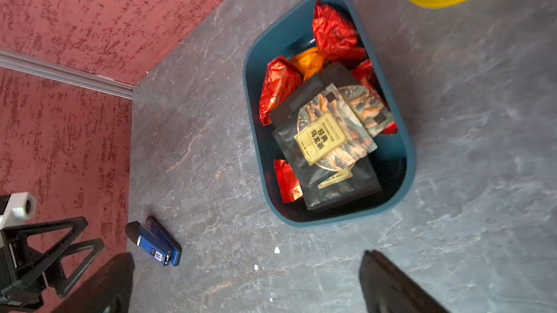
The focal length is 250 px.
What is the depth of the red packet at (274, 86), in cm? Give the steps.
True size ≈ 6.8 cm
Edge pixels: (259, 107), (291, 65)
Size in pixels = √((291 - 259)² + (107 - 65)²) = 53 px
Depth = focal length × true size / size in pixels = 250 × 6.8 / 53 = 32.1 cm
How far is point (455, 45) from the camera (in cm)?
24.9
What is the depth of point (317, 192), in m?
0.273
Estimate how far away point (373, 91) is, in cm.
25.5
